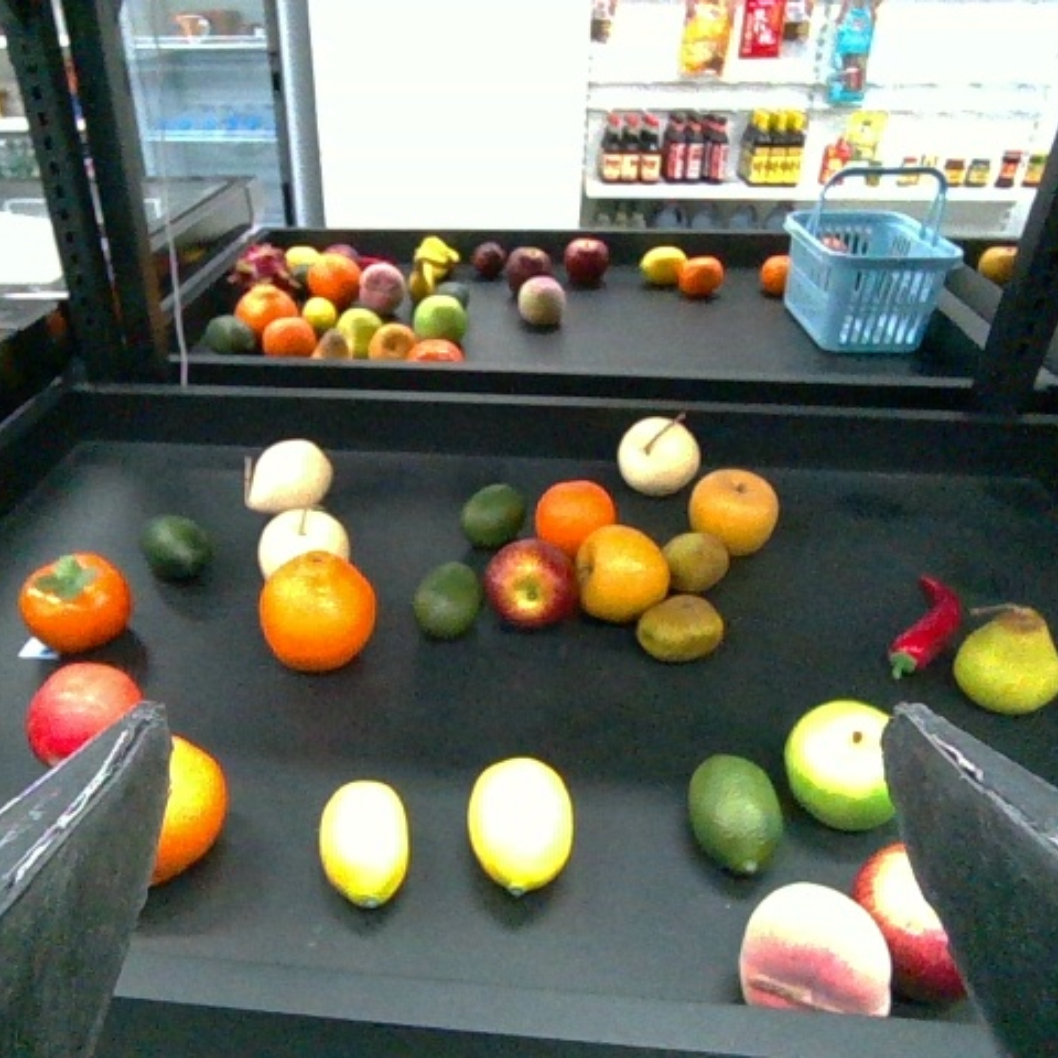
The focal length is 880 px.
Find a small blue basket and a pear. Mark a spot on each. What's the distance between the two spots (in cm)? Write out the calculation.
Small blue basket: pixel (869, 270), depth: about 137.8 cm
Pear: pixel (1012, 660), depth: about 68.2 cm
Gap across the image: about 56.7 cm
Depth gap = 137.8 - 68.2 = 69.6 cm
Total distance = sqrt(gap across the image^2 + depth gap^2) = sqrt(56.7^2 + 69.6^2) = 89.8 cm
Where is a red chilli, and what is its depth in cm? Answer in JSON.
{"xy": [924, 622], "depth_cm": 76.4}
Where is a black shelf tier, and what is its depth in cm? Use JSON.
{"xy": [404, 1026], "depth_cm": 43.5}
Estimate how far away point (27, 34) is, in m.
0.90
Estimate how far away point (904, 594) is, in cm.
83.6
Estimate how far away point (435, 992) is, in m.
0.45
